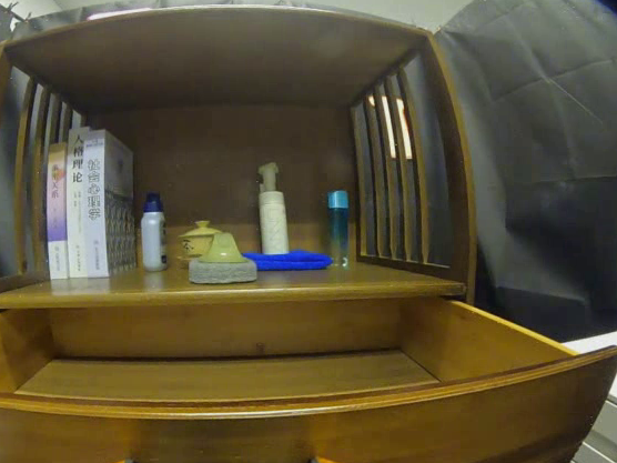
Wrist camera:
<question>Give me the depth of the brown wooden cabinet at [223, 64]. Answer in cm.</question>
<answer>About 51.2 cm</answer>
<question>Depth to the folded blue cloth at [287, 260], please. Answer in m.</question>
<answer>About 0.527 m</answer>
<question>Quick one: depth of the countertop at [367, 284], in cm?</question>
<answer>About 36.8 cm</answer>
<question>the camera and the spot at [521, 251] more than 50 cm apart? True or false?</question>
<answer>True</answer>
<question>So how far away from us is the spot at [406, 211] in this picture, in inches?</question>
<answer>About 20.7 in</answer>
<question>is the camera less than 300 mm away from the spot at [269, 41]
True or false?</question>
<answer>False</answer>
